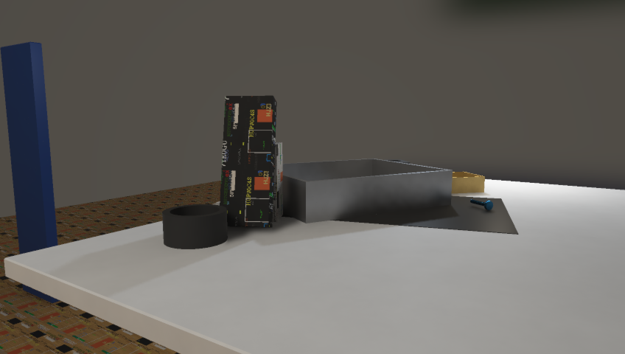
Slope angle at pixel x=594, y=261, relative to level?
roughly 0 deg
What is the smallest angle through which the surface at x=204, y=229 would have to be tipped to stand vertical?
roughly 0 deg
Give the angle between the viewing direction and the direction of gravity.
roughly 82 deg
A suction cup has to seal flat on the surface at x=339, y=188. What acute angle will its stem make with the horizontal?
roughly 0 deg
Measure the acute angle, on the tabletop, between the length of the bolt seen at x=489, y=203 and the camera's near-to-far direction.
roughly 23 deg
